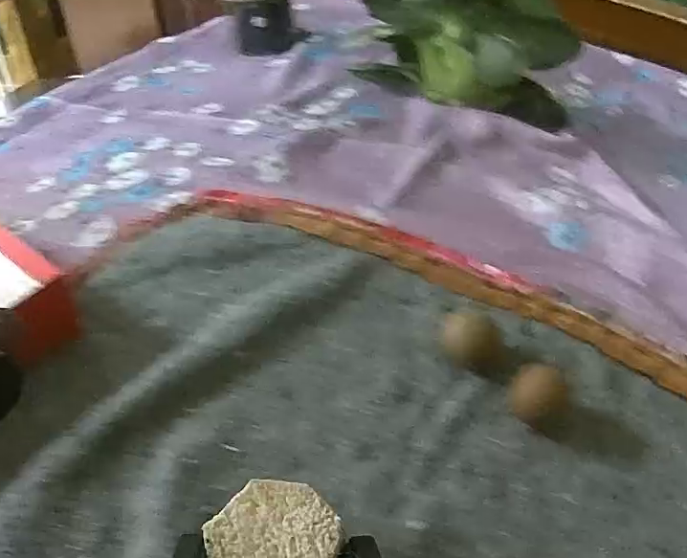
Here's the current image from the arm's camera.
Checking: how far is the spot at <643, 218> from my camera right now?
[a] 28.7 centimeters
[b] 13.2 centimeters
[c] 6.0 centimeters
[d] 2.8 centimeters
[a]
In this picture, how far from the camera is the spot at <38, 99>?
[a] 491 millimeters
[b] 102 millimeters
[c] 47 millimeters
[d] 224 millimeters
[a]
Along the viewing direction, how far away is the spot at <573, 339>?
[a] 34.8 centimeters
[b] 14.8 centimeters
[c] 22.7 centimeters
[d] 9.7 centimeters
[c]
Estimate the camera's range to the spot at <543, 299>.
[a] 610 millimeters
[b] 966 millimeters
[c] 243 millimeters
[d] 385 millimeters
[c]
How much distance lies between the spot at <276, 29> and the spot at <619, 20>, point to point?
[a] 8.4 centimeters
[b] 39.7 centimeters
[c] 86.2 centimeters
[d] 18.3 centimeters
[c]
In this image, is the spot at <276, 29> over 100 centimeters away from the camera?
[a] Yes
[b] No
[b]
